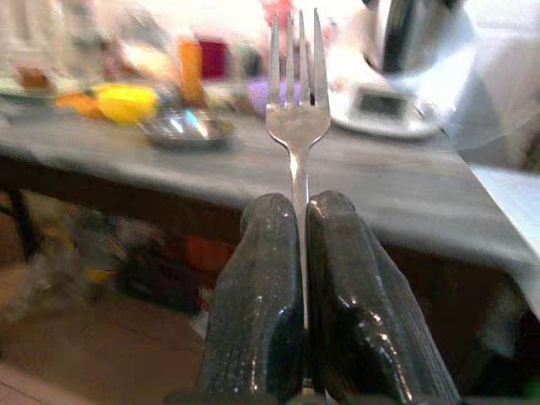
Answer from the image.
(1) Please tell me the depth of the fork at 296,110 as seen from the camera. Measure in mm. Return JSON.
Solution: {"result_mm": 123}
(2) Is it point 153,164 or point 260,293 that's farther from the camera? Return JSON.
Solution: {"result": "point 153,164"}
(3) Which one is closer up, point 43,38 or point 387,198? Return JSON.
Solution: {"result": "point 387,198"}
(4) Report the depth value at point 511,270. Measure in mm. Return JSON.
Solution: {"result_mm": 318}
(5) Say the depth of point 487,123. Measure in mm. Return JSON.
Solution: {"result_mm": 921}
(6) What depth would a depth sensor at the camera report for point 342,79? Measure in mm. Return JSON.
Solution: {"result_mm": 752}
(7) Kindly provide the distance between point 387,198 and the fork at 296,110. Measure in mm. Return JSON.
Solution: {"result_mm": 322}
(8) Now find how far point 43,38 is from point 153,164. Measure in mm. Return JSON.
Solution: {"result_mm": 873}
